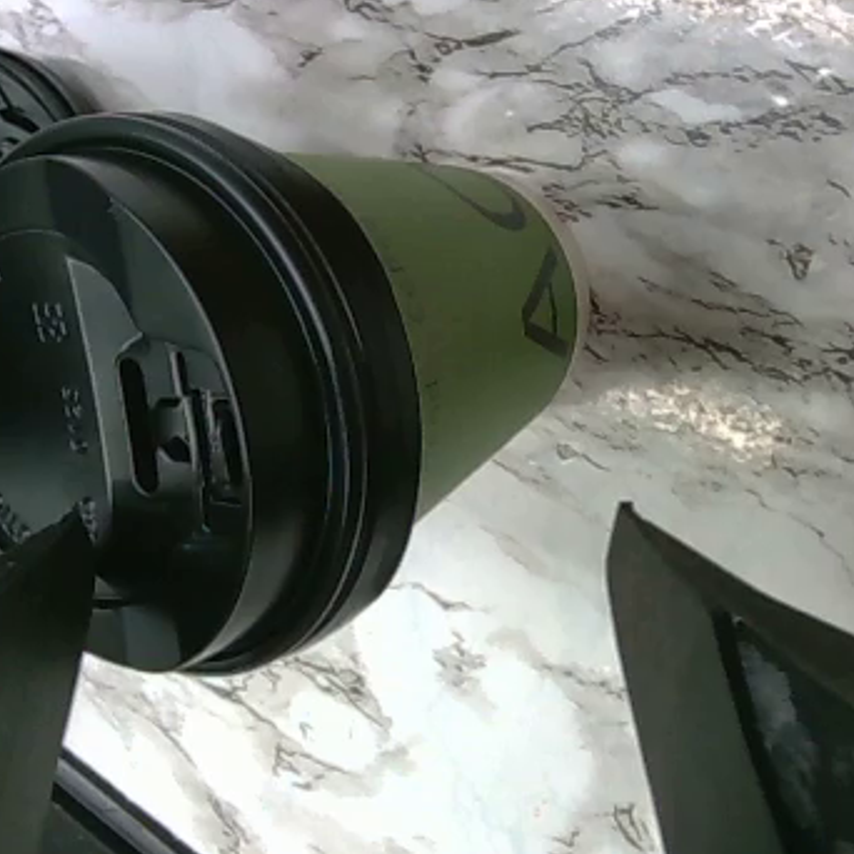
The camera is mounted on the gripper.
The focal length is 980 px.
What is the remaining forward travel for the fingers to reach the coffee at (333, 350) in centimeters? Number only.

0.9

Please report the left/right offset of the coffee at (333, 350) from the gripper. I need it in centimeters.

left by 0.1

